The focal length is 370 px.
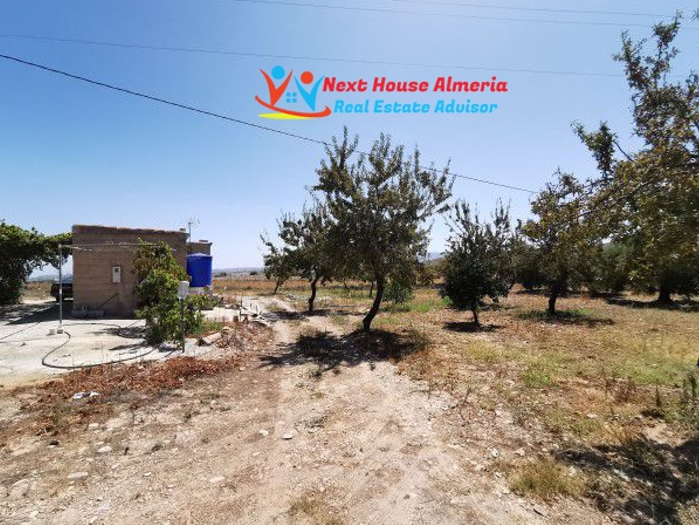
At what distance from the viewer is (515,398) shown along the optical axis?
7.76 m

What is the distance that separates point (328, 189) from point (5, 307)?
19765 mm

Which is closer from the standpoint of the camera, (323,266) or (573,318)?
(323,266)

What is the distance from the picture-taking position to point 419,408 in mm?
7384

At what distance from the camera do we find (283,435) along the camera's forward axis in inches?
243

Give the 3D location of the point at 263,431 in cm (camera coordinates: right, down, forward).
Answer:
(-148, 290, 632)

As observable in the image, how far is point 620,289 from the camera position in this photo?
32.9m

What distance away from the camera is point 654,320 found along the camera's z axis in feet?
61.2

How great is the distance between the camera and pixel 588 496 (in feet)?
14.7

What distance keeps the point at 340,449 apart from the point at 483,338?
408 inches

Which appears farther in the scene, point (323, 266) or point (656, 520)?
point (323, 266)

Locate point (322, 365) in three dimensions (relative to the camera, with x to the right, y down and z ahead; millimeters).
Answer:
(-803, 3000, 10728)

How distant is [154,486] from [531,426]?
5939mm

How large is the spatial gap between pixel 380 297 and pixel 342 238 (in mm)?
2970

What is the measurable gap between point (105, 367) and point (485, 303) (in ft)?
82.5

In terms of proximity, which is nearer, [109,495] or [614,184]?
[109,495]

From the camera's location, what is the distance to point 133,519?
400 centimetres

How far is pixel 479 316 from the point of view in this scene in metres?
21.4

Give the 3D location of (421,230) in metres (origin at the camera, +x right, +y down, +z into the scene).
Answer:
(2.93, -1.30, 14.81)

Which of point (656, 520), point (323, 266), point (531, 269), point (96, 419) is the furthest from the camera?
point (531, 269)

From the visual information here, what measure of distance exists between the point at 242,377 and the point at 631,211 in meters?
8.89

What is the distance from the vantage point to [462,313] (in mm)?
23271

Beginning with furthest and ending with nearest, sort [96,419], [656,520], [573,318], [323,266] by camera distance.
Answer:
[573,318] > [323,266] > [96,419] > [656,520]
